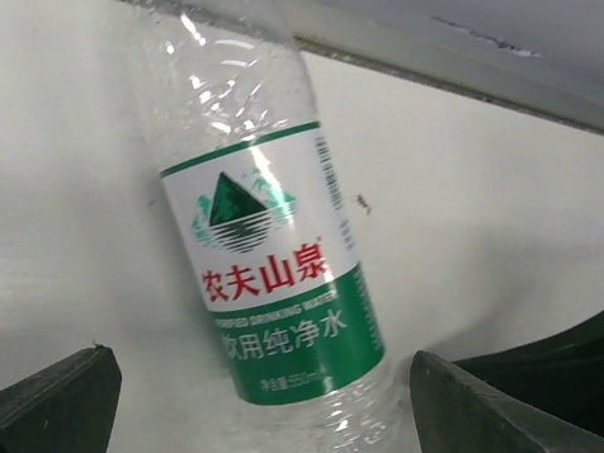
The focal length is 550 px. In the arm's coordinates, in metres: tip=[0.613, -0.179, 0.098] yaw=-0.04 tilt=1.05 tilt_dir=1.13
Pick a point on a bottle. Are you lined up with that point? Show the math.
Bottle: pixel (221, 75)
Where the gripper would land if lowered vertically: (146, 344)
Offset right in the image ≈ 0.004 m
Offset up in the image ≈ 0.091 m
Image right, in the arm's axes = (cos(yaw), sin(yaw)) = (cos(-0.04), sin(-0.04)) = (0.999, -0.040)
Image up, in the arm's axes = (-sin(yaw), cos(yaw)) = (0.040, 0.999)
Move = offset right · image right + offset up · image up = 0.004 · (0.999, -0.040) + 0.091 · (0.040, 0.999) = (0.008, 0.091) m
New position = tip + move = (0.613, -0.179) + (0.008, 0.091) = (0.621, -0.088) m
Distance to move = √(0.008² + 0.091²) = 0.091 m
Lined up (within 0.02 m)? 0.091 ≥ 0.02, so no
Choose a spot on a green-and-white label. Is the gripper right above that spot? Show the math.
Green-and-white label: pixel (258, 208)
Where the gripper would land if lowered vertically: (146, 344)
Offset right in the image ≈ 0.015 m
Offset up in the image ≈ 0.048 m
Image right, in the arm's axes = (cos(yaw), sin(yaw)) = (cos(-0.04), sin(-0.04)) = (0.999, -0.040)
Image up, in the arm's axes = (-sin(yaw), cos(yaw)) = (0.040, 0.999)
Move = offset right · image right + offset up · image up = 0.015 · (0.999, -0.040) + 0.048 · (0.040, 0.999) = (0.017, 0.047) m
New position = tip + move = (0.613, -0.179) + (0.017, 0.047) = (0.630, -0.132) m
Distance to move = √(0.017² + 0.047²) = 0.050 m
Lined up (within 0.02 m)? 0.050 ≥ 0.02, so no
